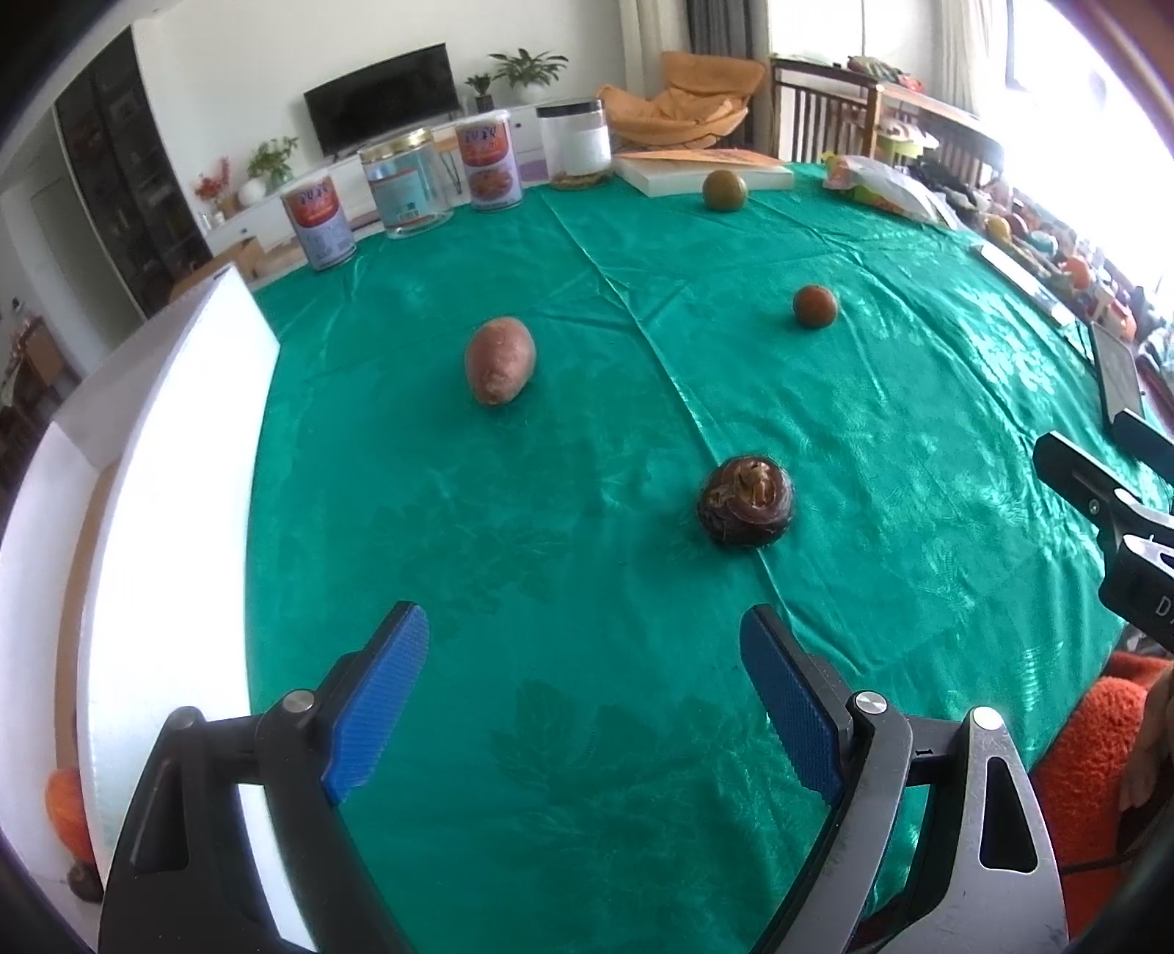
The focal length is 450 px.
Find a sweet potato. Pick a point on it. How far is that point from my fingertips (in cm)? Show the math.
Where the fingertips would meet: at (580, 604), depth: about 13.1 cm
Sweet potato: at (499, 356), depth: about 23.2 cm
Ahead = object depth - fingertip depth = 23.2 - 13.1 = 10.1 cm
Right of the fingertips: about -4.3 cm
Down from the fingertips: about -10.4 cm
Straight-line distance = sqrt(ahead^2 + right^2 + down^2) = sqrt(10.1^2 + (-4.3)^2 + (-10.4)^2) = 15.1 cm
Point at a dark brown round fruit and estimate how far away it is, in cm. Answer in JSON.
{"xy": [723, 190], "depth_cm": 37.9}
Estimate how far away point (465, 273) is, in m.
0.363
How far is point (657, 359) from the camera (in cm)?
26.4
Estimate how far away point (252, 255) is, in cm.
189.1
